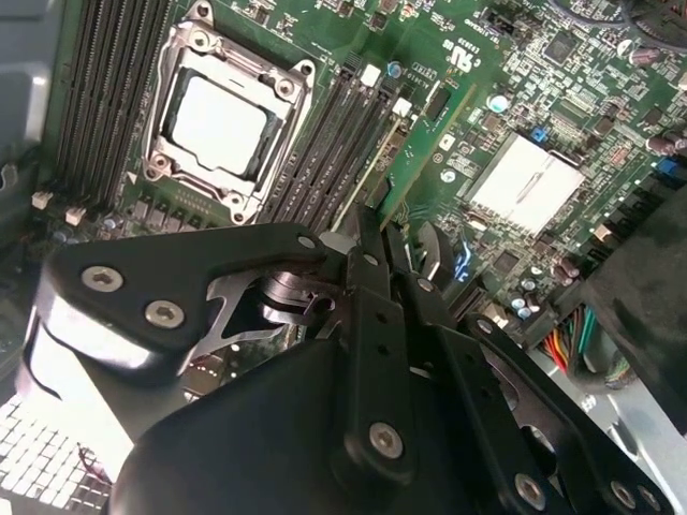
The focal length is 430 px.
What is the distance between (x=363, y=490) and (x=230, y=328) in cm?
5.3

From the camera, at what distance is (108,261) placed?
3.04 inches

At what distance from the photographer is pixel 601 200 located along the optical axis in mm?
234

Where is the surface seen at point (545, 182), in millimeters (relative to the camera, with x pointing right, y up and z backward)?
(107, 37, -221)

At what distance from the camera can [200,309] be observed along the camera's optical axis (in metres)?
0.078

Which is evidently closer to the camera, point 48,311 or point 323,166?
point 48,311

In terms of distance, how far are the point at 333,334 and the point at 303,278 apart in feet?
0.065

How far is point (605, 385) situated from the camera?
20.7cm

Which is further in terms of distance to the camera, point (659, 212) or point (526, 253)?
point (526, 253)

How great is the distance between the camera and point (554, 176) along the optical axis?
0.220m

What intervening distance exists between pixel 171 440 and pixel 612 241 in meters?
0.245

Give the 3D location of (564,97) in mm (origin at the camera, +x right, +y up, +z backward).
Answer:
(111, 79, -210)

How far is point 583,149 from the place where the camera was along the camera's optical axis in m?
0.222

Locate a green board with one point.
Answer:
(424, 161)

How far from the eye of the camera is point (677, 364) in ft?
0.549

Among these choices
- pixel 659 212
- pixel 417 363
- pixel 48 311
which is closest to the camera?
pixel 48 311

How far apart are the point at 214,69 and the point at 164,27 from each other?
3.1 centimetres

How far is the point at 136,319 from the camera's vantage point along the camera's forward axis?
7.0 centimetres
